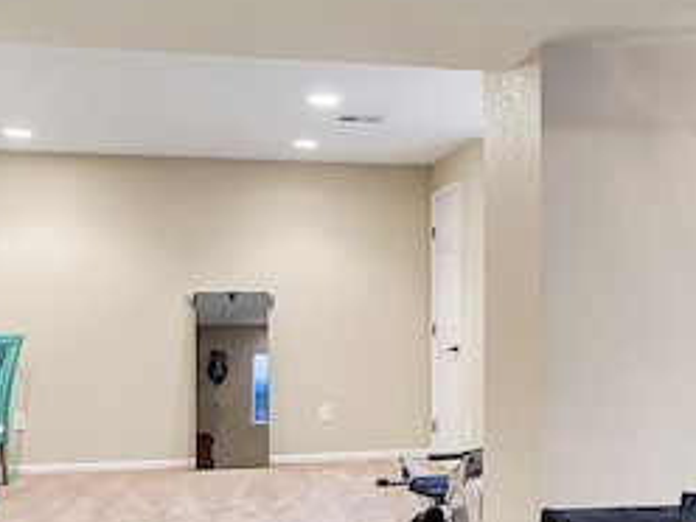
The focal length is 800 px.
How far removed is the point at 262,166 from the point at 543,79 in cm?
396

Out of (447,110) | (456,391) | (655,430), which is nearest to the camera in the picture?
(655,430)

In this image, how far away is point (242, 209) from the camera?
6.29m

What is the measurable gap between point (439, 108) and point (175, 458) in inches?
131

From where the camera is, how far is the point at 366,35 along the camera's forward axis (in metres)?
2.55

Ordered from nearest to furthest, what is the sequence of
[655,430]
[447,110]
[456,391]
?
[655,430] → [447,110] → [456,391]

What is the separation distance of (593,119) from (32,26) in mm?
1772

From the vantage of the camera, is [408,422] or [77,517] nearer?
[77,517]

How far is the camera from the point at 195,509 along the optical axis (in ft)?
16.1

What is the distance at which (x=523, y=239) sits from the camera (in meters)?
2.70

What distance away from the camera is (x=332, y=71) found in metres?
3.90

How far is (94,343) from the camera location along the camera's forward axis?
609 cm

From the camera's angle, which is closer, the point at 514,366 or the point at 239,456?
the point at 514,366

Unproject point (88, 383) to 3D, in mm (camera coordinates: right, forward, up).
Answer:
(-1917, 6057, -925)

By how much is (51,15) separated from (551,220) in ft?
5.33

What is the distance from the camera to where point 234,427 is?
604 cm

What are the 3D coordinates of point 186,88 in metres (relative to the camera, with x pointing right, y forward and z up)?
(-0.82, 4.26, 0.88)

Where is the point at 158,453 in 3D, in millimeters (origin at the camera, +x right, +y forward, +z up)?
(-1415, 6079, -1466)

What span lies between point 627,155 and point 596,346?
25.0 inches

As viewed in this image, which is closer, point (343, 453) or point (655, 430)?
point (655, 430)

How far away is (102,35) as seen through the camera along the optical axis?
2.60 m

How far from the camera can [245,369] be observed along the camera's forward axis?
612cm

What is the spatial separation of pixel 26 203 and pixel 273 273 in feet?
6.12
